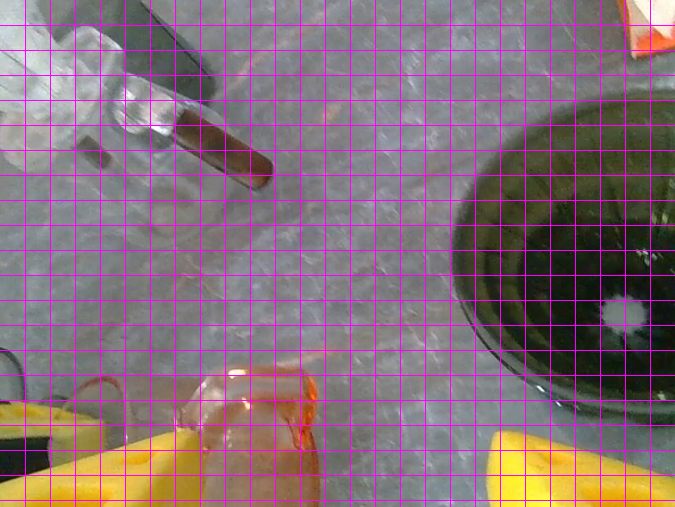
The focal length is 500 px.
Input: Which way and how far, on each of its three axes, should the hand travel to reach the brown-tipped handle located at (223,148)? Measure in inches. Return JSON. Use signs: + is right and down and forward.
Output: {"right_in": -3, "down_in": 0, "forward_in": 9}
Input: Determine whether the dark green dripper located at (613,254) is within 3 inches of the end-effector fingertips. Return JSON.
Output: {"result": false}
